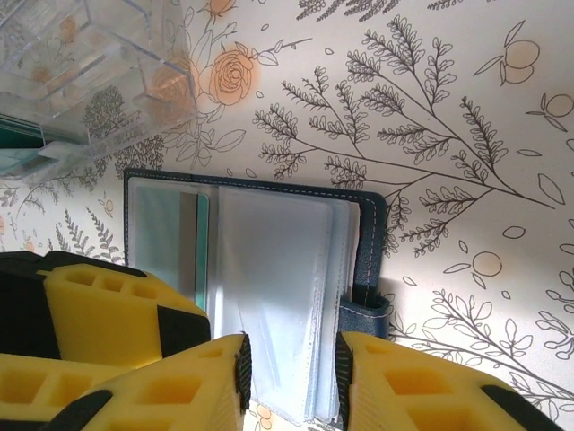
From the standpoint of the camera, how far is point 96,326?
0.431 ft

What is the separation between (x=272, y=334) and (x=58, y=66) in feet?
0.793

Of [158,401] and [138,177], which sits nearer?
[158,401]

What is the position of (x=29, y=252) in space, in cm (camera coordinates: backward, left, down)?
(-13.7, 10.3, 1.5)

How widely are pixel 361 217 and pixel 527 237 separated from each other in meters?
0.056

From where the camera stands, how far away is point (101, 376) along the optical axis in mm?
96

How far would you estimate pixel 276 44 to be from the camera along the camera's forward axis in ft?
0.514

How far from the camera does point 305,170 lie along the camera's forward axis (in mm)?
155

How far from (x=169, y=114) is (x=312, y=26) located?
92 mm

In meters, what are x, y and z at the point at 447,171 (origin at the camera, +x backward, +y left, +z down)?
(-0.125, -0.057, -0.016)

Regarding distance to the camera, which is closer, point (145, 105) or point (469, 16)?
point (469, 16)

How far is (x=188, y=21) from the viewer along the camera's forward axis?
0.598ft

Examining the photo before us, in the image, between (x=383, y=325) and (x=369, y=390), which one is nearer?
(x=369, y=390)

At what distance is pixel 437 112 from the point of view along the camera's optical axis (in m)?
0.125

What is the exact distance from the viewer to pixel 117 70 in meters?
0.215

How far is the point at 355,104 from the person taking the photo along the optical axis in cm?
14.0

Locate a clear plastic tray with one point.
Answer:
(100, 72)

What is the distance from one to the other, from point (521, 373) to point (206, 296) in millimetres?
136
